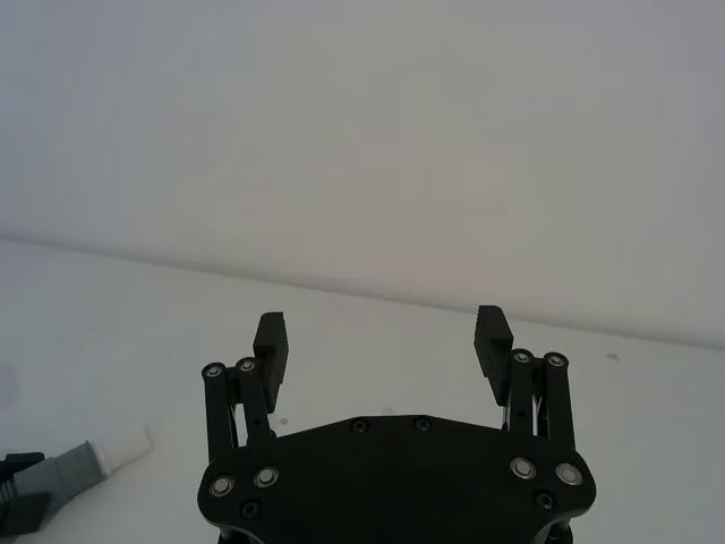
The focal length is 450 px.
Q: How far is point (402, 507) from point (142, 249) in centimeters?
A: 48.1 cm
Q: How far is point (97, 211) from point (134, 124) in centimeters?
A: 12.2 cm
Q: How far is point (84, 243) from point (564, 479) in centimeters?
A: 55.9 cm
Q: camera to point (129, 36) distance pls
Use centimeters.
A: 37.8 cm
Q: is point (97, 211) more distant from the lens than point (402, 507)
True or false?
A: true
Q: Depth comparison between point (142, 249) and point (564, 479): which is farther?
A: point (142, 249)
